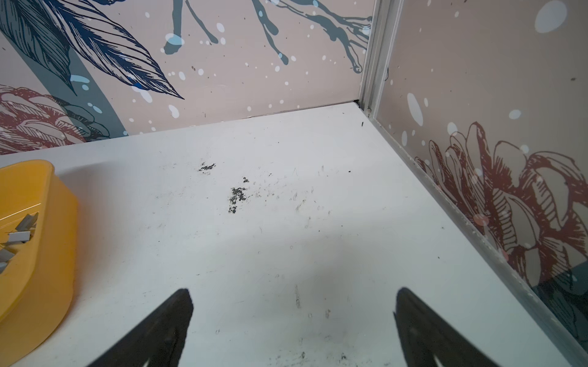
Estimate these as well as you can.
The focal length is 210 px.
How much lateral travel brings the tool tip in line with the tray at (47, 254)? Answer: Left 246 millimeters
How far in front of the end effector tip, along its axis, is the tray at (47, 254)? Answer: 96 millimeters
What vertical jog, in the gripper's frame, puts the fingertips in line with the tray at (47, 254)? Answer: Down 69 millimeters
